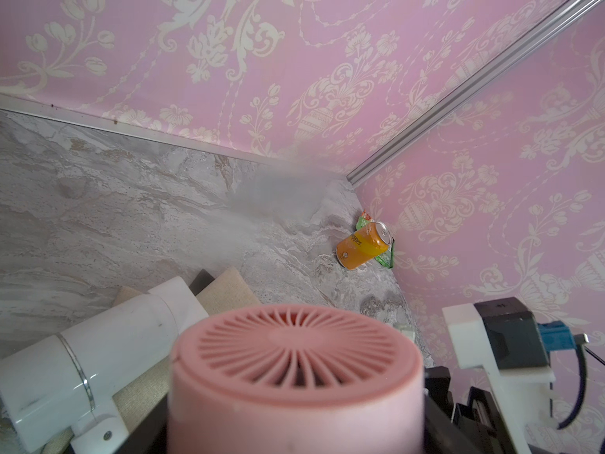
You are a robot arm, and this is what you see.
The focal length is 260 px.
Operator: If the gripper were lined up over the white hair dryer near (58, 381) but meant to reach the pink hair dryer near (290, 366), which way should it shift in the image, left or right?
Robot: right
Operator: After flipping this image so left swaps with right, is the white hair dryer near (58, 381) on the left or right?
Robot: right
